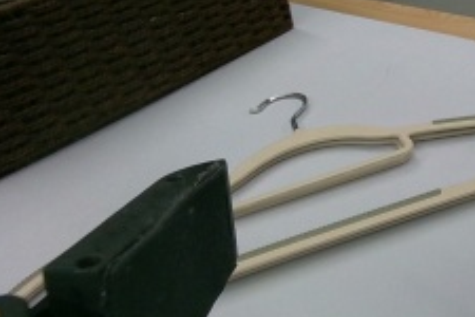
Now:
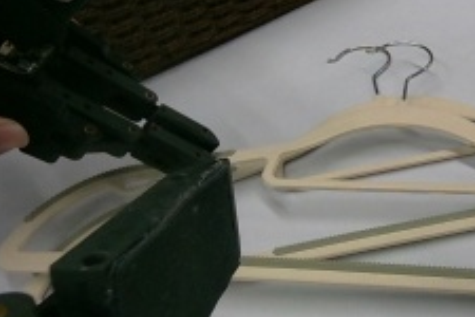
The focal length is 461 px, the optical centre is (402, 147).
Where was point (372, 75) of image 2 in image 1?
[291, 116]
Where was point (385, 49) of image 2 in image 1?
[301, 94]
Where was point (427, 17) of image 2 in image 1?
[338, 63]
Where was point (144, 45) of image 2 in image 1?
[80, 107]
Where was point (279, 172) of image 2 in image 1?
hidden
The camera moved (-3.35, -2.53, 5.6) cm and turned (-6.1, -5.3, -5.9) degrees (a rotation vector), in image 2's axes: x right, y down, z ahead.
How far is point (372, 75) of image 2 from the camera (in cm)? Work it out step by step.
In image 1: (291, 116)
Lens distortion: small
With the camera's turn undone = (291, 116) rotated by (6.1, 5.3, 5.9) degrees = (340, 58)
Parallax in x = 340 - 372 = -32 px
Pixels from centre = 340 - 402 = -62 px
Depth = (focal length * move right - pixels from centre * move ahead) / parallax = (461 * (-3.35) - (-62) * 5.6) / (-32) = (-1544.35 - (-347.2)) / (-32) = -1197.15 / (-32) = 37.4 cm
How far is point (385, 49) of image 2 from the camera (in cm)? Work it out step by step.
In image 1: (301, 94)
Lens distortion: small
With the camera's turn undone = (301, 94) rotated by (6.1, 5.3, 5.9) degrees = (352, 37)
Parallax in x = 352 - 385 = -33 px
Pixels from centre = 352 - 402 = -50 px
Depth = (focal length * move right - pixels from centre * move ahead) / parallax = (461 * (-3.35) - (-50) * 5.6) / (-33) = (-1544.35 - (-280)) / (-33) = -1264.35 / (-33) = 38.3 cm
